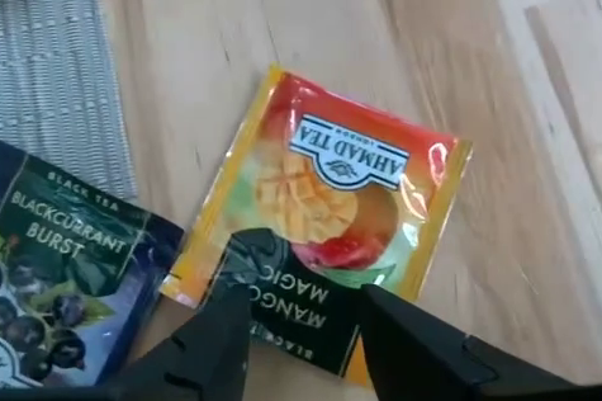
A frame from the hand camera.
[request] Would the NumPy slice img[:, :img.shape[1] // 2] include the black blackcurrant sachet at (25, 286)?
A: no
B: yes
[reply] B
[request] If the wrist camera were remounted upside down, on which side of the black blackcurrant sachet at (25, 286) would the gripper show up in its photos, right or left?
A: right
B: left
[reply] B
